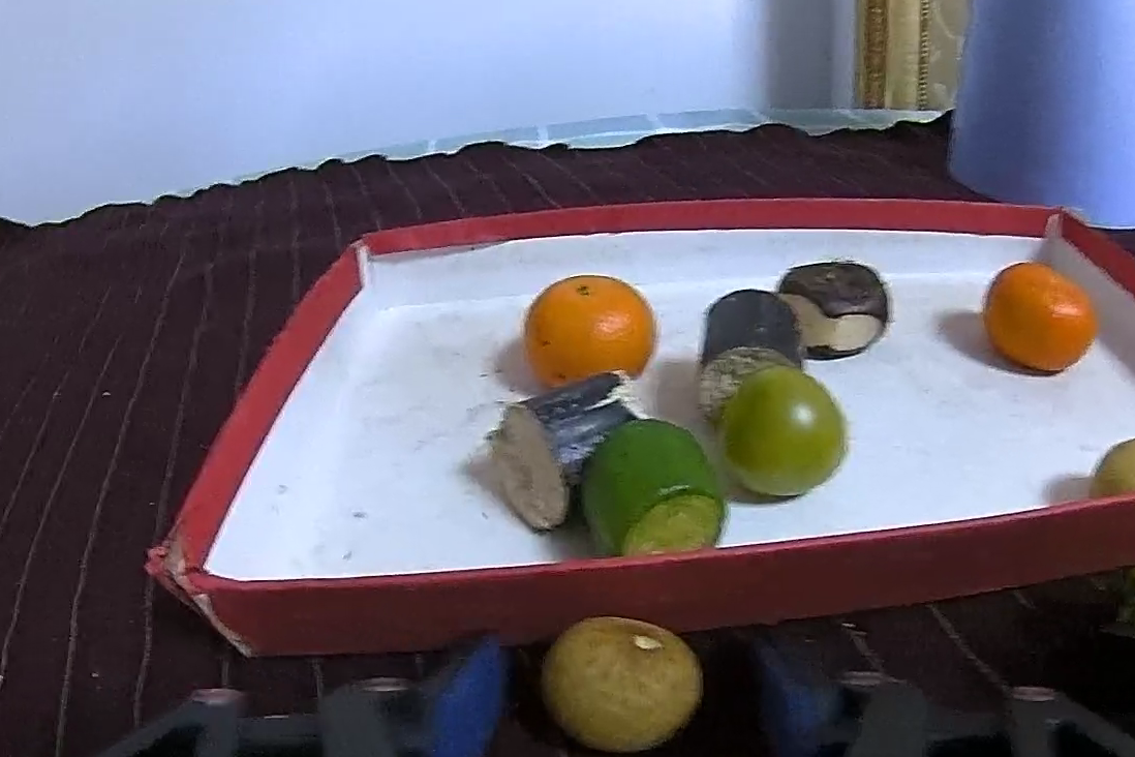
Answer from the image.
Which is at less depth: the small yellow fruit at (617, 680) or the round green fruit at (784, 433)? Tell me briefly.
It looks like the small yellow fruit is nearer.
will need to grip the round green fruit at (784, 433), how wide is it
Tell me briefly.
roughly 3.3 cm
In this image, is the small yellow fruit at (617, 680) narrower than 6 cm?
yes
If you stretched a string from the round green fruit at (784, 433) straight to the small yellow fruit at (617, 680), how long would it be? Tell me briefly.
They're about 8.4 cm apart.
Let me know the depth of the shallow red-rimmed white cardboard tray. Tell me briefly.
Roughly 21.1 cm from the viewpoint.
